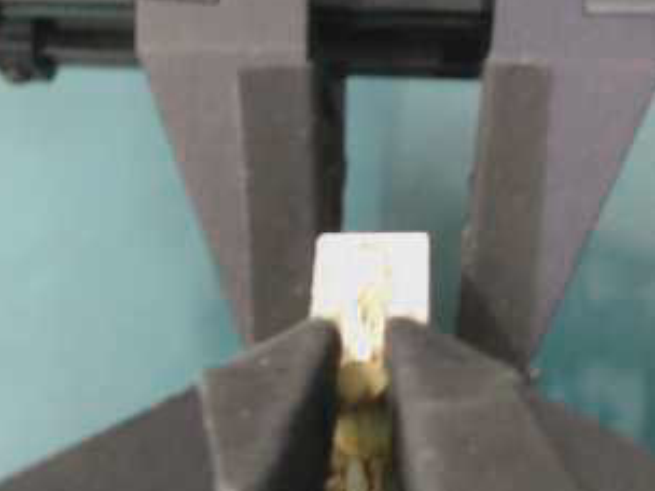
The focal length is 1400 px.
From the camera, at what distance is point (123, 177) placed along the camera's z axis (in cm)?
28.2

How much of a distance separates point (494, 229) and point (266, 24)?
0.04 m

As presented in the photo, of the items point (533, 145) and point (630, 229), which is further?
point (630, 229)

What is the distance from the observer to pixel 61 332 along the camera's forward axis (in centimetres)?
25.7

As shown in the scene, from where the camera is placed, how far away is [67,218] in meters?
0.28

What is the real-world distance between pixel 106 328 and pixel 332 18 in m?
0.09

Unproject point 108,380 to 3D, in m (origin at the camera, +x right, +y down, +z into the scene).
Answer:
(-0.038, 0.024, 0.247)

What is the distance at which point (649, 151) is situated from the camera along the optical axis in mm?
279

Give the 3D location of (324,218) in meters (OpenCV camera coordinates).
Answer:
(0.000, -0.004, 0.185)

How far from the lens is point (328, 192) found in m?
0.19

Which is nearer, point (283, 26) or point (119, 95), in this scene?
point (283, 26)

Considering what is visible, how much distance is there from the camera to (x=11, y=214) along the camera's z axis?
279 millimetres

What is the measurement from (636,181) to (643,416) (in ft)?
0.19

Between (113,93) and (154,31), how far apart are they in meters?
0.12

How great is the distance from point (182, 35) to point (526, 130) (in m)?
0.04

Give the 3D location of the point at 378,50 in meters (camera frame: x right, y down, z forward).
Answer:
(0.007, -0.028, 0.206)

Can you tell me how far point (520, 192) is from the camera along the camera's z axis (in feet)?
0.58

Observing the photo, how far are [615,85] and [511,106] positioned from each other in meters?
0.01

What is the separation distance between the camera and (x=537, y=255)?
0.18 meters

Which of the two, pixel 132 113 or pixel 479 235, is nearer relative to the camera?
pixel 479 235

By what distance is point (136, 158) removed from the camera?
0.937ft
